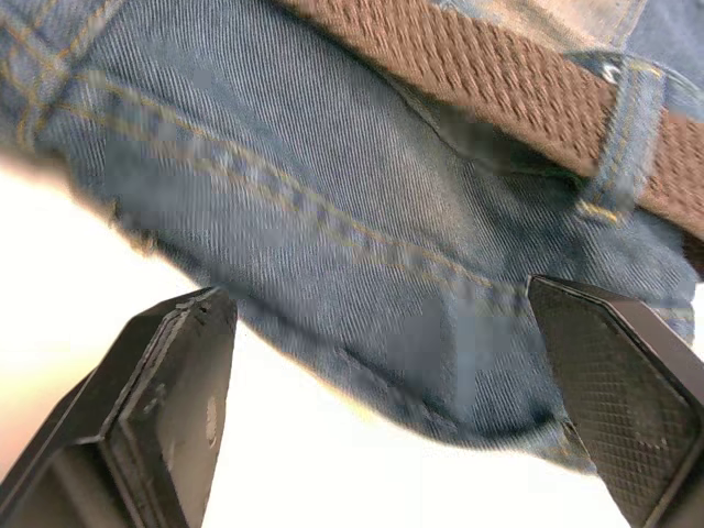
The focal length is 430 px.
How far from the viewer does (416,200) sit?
0.123m

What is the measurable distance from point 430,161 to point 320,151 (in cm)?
3.3

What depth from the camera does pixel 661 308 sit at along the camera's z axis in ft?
0.364

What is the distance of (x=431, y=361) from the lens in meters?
0.119

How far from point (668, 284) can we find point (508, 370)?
47 mm

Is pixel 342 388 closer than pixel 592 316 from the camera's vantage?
No

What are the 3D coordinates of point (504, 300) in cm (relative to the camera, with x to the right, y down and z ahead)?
(4.5, 1.2, 12.5)

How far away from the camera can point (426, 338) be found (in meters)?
0.119

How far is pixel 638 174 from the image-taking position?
0.362ft

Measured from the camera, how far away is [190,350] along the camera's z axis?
70 millimetres

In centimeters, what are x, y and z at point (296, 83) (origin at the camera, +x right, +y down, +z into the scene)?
(-1.4, -4.8, 11.7)

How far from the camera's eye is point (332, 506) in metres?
0.109

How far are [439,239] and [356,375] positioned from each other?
0.045 metres

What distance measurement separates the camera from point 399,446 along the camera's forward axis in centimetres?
11.7

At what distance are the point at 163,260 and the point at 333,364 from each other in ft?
0.165

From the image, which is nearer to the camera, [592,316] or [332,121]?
[592,316]

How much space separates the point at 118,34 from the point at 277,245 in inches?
2.36

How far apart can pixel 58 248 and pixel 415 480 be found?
0.107 meters

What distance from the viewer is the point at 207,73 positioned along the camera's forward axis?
0.353 ft

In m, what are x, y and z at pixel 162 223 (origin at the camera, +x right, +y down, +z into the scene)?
(-0.044, -0.008, 0.102)
